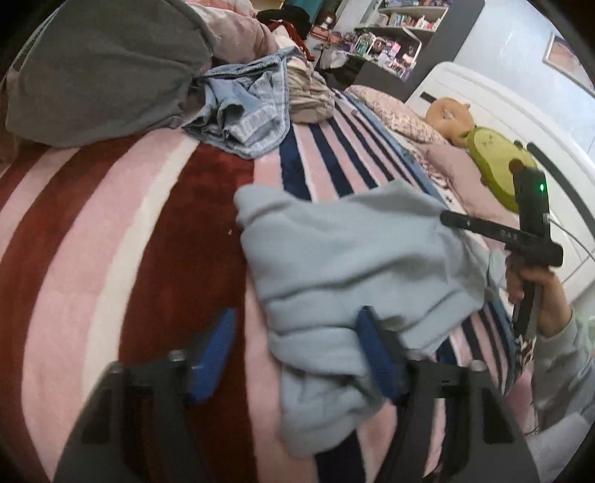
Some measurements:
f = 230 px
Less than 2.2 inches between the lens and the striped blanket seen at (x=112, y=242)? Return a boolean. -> false
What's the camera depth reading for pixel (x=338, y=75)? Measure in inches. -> approx. 53 inches
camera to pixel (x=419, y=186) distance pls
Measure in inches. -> approx. 18 inches
